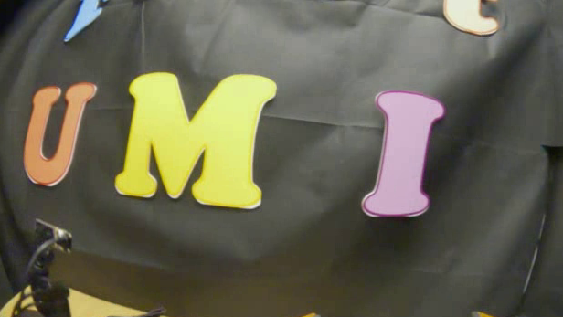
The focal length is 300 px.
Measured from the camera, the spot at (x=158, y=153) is 612mm away.
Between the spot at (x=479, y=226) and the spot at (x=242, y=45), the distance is 748mm.
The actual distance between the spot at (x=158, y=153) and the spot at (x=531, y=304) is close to 1078mm.
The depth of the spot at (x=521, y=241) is 562mm.
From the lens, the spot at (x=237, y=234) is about 611mm away.
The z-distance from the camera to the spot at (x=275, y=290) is 623mm.
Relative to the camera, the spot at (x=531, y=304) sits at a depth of 516mm.
